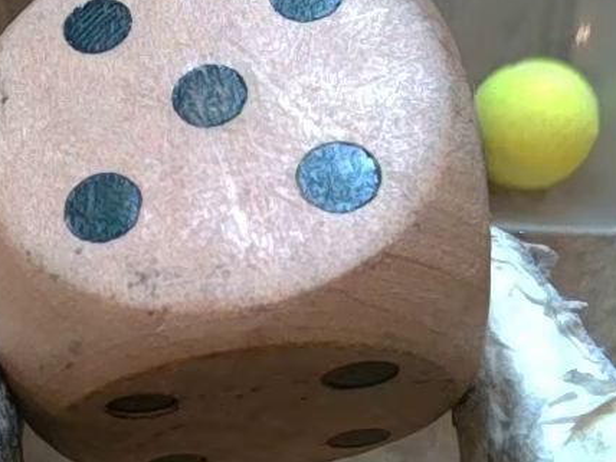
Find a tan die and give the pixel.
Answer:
(225, 190)

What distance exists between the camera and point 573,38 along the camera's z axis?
0.546 metres

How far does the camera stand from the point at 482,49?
54.5 centimetres

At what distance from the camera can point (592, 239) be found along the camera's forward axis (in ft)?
1.884

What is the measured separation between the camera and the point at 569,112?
49.7 cm

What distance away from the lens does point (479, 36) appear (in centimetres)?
54.4

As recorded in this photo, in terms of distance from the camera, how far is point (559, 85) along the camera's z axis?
1.641 feet
